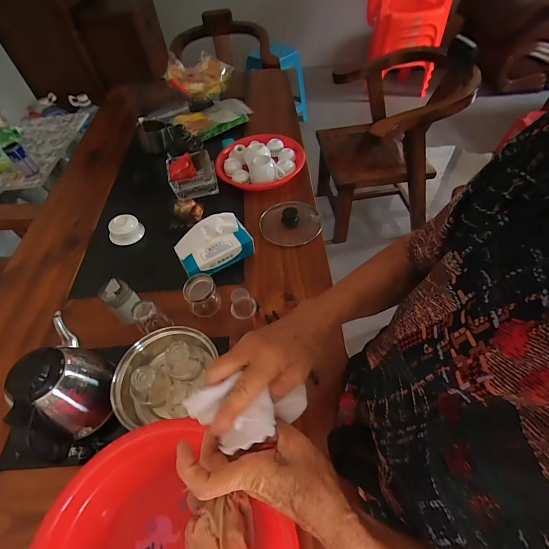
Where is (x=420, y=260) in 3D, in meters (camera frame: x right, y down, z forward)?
(0.162, -0.015, 0.347)

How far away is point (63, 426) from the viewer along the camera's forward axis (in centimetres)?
46.9

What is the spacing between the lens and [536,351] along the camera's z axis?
0.178 metres

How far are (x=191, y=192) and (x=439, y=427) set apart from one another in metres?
0.775

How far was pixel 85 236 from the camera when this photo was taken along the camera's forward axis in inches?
31.93

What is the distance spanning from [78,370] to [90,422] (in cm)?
9.2

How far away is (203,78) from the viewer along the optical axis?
1044 millimetres

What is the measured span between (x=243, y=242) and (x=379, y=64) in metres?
1.412

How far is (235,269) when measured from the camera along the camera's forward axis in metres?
0.698

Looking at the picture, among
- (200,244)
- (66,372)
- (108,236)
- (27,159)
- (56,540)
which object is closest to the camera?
(56,540)

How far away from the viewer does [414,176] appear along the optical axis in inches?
54.15

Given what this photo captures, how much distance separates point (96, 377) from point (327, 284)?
0.448m

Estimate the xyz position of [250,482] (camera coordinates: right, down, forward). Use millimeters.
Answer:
(-19, 160, 241)

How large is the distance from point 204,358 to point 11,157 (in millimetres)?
1262

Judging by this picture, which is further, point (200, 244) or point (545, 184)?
point (200, 244)

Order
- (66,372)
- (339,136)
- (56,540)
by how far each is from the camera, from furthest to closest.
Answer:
(339,136) → (66,372) → (56,540)

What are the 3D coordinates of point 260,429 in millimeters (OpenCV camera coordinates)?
(-12, 128, 259)

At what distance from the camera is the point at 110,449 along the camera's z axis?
0.420 meters

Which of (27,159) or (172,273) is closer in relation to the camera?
(172,273)

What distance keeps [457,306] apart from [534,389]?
0.082 meters

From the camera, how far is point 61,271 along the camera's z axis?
70.1 cm

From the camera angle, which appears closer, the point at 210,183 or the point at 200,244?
the point at 200,244

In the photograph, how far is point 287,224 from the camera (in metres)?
0.739
